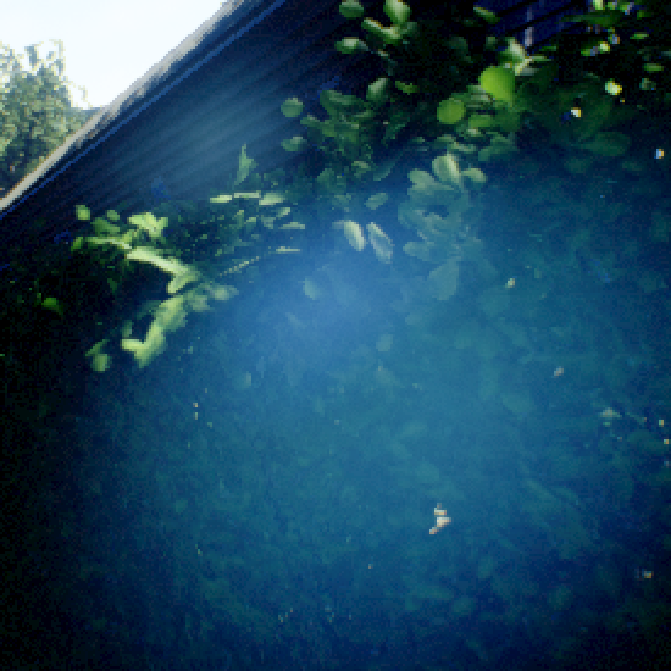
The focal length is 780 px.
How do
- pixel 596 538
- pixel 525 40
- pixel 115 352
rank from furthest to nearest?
pixel 525 40
pixel 115 352
pixel 596 538

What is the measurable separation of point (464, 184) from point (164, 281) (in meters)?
1.70

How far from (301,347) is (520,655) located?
43.6 inches

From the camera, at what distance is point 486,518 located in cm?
253

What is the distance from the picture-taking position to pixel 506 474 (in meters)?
2.43

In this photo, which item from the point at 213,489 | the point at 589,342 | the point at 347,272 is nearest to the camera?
the point at 589,342

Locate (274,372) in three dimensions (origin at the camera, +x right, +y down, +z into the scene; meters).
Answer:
(-0.23, 0.12, 2.87)

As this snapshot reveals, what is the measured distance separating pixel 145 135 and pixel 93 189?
2.86m

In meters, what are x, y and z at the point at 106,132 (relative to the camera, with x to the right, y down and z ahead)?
(-3.47, -3.06, 11.18)

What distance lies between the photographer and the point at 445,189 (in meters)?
1.86

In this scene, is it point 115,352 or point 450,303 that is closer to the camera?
point 450,303

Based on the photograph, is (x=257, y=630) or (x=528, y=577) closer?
(x=528, y=577)

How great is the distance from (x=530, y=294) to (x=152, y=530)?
8.95ft

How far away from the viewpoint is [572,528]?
225 cm

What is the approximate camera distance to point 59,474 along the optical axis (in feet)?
12.9

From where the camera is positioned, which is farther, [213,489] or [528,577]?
[213,489]

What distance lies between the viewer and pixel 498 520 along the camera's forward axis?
2366 mm

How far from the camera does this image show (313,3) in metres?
8.81

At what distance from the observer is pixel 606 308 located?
1747mm

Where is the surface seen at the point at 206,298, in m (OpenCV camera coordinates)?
(-0.43, -0.13, 2.51)

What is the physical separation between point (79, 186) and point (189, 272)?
14112 mm

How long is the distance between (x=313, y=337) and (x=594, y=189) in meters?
0.96

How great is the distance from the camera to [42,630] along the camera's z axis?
497cm
